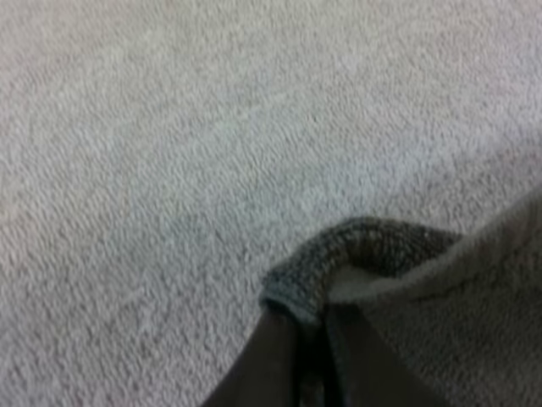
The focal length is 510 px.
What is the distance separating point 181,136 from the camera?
20.7cm

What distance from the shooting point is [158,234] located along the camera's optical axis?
194 mm

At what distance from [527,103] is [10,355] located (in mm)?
230

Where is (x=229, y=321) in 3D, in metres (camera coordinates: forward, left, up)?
(0.187, 0.019, -0.040)

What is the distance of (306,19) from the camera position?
0.753ft

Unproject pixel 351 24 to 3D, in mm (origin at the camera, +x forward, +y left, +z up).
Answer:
(231, -31, 84)

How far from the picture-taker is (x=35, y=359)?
177 millimetres

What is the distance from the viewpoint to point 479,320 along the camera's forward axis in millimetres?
177

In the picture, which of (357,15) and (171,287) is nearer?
(171,287)

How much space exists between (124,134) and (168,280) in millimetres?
61

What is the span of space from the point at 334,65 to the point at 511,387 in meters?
0.143

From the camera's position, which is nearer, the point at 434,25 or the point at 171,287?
the point at 171,287

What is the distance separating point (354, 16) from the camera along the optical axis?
0.764ft

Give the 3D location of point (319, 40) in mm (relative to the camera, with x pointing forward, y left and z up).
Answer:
(227, -17, 76)

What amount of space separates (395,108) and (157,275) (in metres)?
0.120

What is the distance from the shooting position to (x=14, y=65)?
20.8 cm

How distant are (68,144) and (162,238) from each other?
0.172 ft

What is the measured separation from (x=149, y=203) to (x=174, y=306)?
40 mm

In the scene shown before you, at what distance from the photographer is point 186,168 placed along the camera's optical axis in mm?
203

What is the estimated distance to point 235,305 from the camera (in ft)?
0.621
